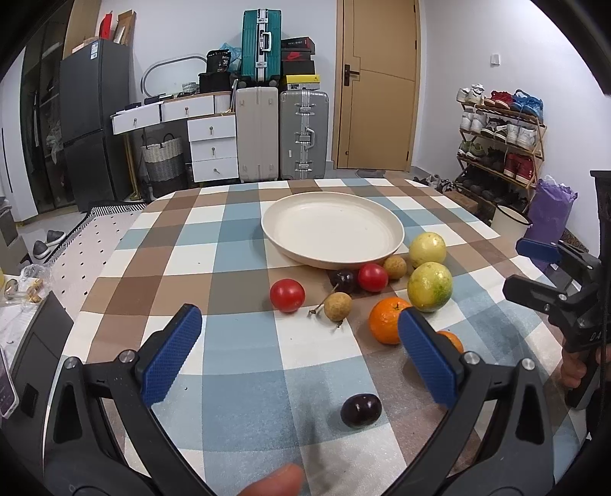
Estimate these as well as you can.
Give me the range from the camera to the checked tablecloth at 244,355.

0.18 meters

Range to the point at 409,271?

0.27 meters

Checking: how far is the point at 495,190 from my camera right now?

1.23 meters

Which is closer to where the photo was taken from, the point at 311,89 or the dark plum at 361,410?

the dark plum at 361,410

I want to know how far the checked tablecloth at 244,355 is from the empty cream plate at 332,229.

0.23 meters

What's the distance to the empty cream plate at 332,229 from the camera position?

0.35 meters

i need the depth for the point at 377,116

2.38 meters

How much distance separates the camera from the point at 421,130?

2.55 meters

